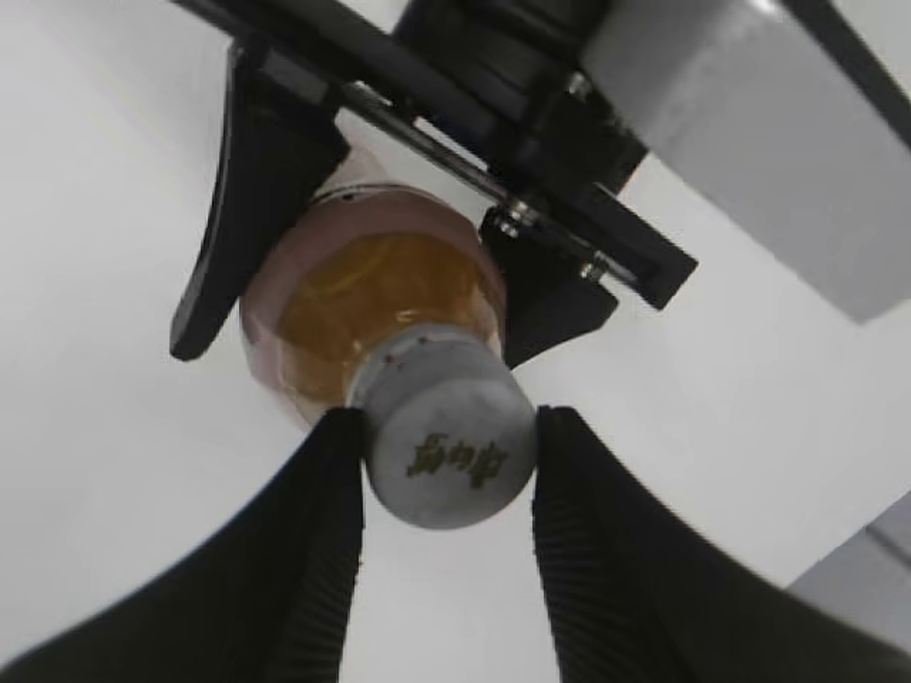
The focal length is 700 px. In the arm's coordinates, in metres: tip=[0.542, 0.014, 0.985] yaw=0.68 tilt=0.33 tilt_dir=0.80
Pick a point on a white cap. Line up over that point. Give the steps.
White cap: pixel (449, 443)
Where the gripper would land: (452, 462)
Error right in the image ≈ -0.004 m
Error up in the image ≈ 0.008 m
Image right, in the arm's axes = (cos(yaw), sin(yaw)) = (cos(0.68), sin(0.68)) = (0.778, 0.629)
Image up, in the arm's axes = (-sin(yaw), cos(yaw)) = (-0.629, 0.778)
Move = error right · image right + error up · image up = -0.004 · (0.778, 0.629) + 0.008 · (-0.629, 0.778) = (-0.008, 0.004) m
Target = tip + move = (0.542, 0.014) + (-0.008, 0.004) = (0.534, 0.018) m
Length of the move = √((-0.008)² + 0.004²) = 0.009 m
Already lined up (within 0.02 m)? 0.009 < 0.02, so yes
